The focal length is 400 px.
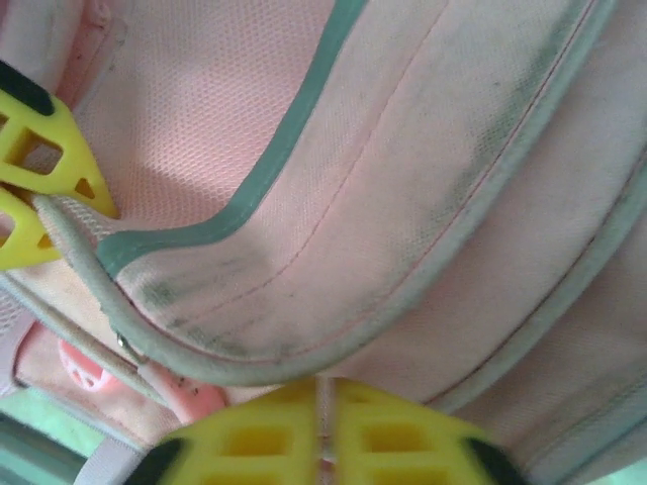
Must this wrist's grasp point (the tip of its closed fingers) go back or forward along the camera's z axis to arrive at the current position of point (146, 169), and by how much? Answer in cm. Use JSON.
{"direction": "forward", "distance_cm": 3.1}

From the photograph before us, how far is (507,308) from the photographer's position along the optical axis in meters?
0.091

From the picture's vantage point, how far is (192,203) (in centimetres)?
11.9

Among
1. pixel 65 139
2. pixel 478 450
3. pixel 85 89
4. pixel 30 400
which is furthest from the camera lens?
pixel 30 400

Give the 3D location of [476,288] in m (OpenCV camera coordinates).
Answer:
(0.036, 0.010, 0.093)

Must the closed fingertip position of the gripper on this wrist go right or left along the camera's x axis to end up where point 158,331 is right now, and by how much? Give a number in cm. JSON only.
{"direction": "left", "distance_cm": 3.4}

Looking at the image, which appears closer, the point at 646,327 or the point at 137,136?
the point at 646,327

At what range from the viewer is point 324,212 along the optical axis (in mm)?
96

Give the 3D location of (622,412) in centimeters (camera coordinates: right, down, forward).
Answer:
(7.0, 3.9, 9.3)

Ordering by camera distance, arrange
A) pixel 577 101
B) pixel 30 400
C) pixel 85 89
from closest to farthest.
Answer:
pixel 577 101 → pixel 85 89 → pixel 30 400

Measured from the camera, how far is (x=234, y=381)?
0.074 m

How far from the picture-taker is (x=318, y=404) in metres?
0.076

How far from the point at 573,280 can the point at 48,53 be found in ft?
0.536

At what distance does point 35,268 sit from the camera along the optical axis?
0.420ft

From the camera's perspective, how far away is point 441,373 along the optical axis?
99 millimetres

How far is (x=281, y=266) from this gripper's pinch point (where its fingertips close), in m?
0.033

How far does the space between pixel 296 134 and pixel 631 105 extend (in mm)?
73

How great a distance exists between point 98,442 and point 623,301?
236 millimetres

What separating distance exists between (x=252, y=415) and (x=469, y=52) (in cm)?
8.3

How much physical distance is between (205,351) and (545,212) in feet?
0.252

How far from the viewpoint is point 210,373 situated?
7.4cm

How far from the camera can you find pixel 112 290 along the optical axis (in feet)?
0.279

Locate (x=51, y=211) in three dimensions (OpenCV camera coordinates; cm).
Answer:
(-7.0, -0.9, 10.1)

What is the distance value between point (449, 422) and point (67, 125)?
0.116 metres

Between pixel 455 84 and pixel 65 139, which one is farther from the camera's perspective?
pixel 65 139

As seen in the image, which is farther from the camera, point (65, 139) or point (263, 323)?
point (65, 139)

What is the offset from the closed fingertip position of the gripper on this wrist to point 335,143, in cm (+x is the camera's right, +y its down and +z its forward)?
(0.2, -6.0, 0.3)
